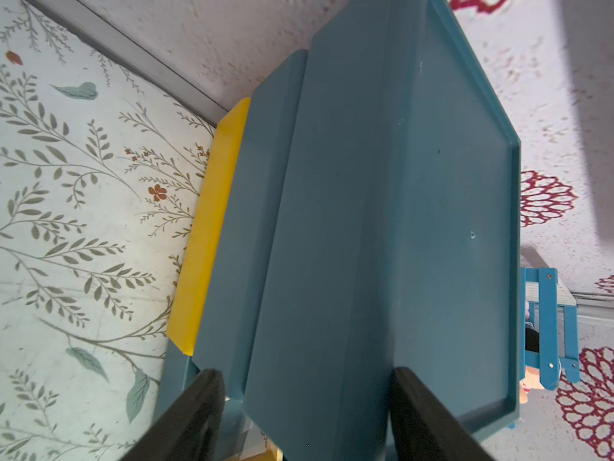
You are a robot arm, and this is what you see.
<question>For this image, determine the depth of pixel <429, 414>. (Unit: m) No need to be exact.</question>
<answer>0.07 meters.</answer>
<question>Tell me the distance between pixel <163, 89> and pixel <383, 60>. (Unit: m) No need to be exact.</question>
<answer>I get 0.23 meters.</answer>
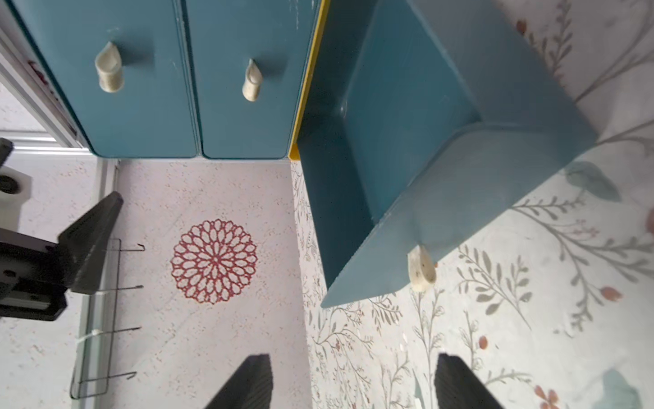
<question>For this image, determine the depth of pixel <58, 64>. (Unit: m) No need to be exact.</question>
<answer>0.19 meters.</answer>
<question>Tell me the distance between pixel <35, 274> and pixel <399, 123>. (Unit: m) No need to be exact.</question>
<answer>I get 0.33 meters.</answer>
